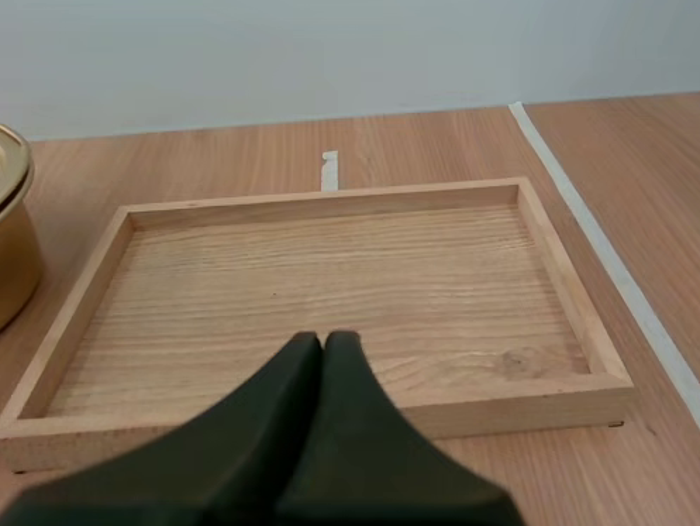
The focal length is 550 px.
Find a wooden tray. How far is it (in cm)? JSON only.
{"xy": [457, 284], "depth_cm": 29.4}
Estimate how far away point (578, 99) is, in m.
0.486
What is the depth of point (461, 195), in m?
0.343
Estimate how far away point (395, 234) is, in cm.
33.1
